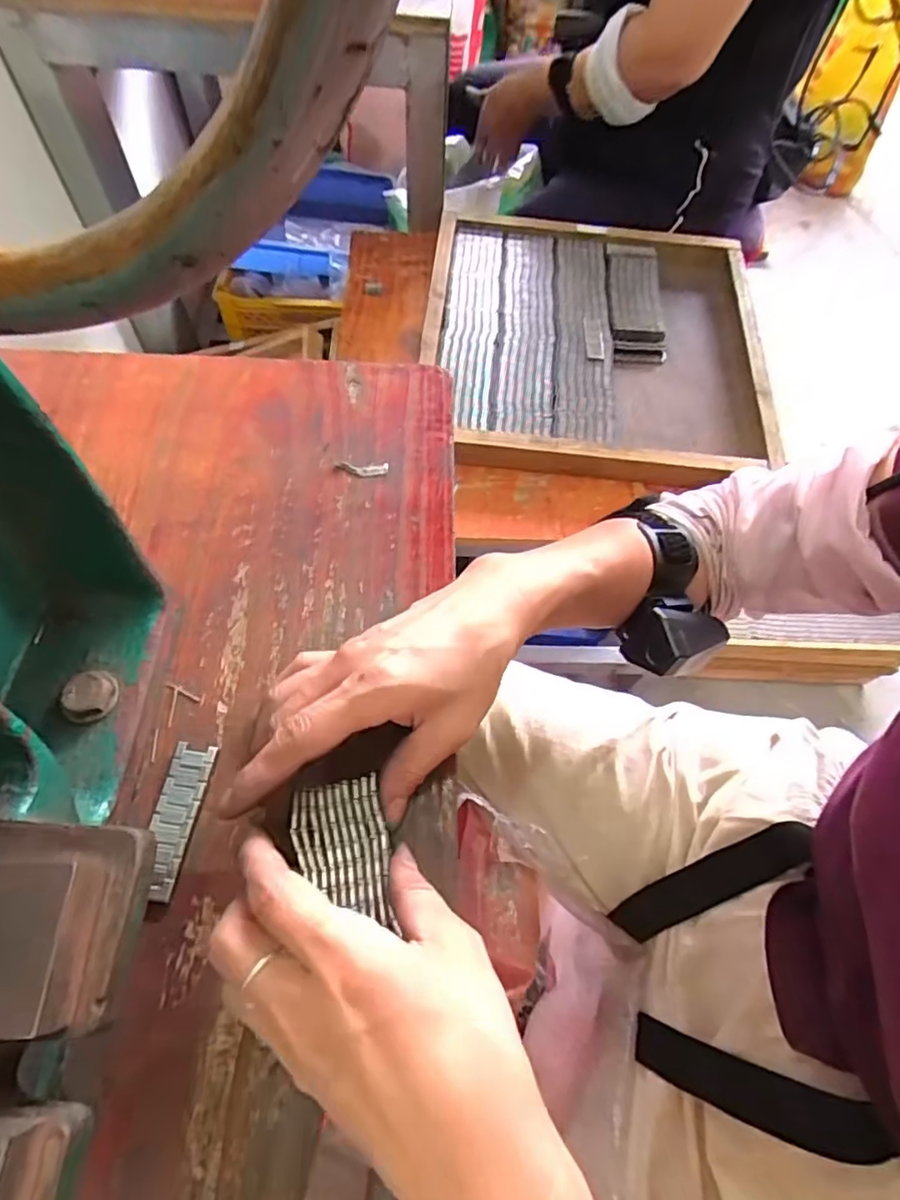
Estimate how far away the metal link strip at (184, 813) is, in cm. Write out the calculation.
Edge pixels: (200, 749), (149, 903)
Real span ≈ 7.4 cm
Apparent span = √((200 - 149)² + (903 - 749)²) = 162 px
Focal length ≈ 600 px
Depth = focal length × real span / apparent span = 600 × 7.4 / 162 = 27.4 cm
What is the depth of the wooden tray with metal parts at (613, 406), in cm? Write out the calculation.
Edge pixels: (420, 348), (763, 350)
Real span ≈ 41.1 cm
Apparent span = √((763 - 420)² + (350 - 348)²) = 343 px
Depth = focal length × real span / apparent span = 600 × 41.1 / 343 = 71.9 cm
